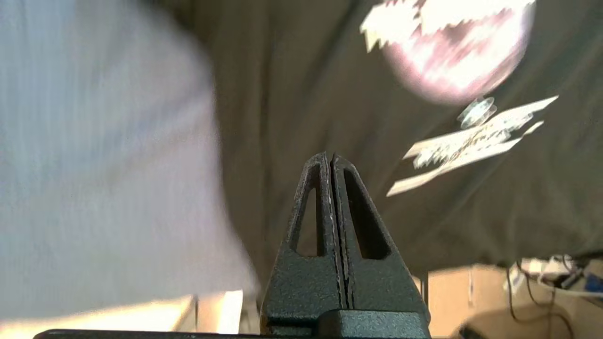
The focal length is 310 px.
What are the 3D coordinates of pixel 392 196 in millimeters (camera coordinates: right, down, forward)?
(69, 17, 235)

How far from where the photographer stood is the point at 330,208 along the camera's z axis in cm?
9.5

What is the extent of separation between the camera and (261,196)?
8.10 inches

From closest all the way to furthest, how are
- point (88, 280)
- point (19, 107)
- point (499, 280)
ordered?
point (19, 107) < point (88, 280) < point (499, 280)

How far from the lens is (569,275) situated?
3.635 feet

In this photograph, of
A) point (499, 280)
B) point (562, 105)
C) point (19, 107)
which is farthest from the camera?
point (499, 280)

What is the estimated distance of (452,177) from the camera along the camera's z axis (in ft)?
0.811

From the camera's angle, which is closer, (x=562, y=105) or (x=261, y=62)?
(x=261, y=62)

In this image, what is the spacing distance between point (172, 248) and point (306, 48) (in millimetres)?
165

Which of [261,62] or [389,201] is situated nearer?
[261,62]

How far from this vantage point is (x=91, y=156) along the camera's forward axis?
0.589ft

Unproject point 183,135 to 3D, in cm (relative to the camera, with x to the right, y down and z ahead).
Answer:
(-7.5, -2.4, 19.3)

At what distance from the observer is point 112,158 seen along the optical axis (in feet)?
0.602

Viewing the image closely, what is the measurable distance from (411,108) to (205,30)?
0.483ft

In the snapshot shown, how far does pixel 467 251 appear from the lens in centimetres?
27.6

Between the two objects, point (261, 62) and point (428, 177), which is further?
point (428, 177)

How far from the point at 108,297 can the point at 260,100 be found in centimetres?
18.5

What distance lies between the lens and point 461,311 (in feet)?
3.454

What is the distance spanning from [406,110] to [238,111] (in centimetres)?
12.1

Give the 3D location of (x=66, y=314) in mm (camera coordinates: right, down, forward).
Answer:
(-176, 105, 226)

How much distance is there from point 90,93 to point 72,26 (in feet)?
0.115

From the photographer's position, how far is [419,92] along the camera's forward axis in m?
0.223

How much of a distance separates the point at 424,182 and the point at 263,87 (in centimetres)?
14.4
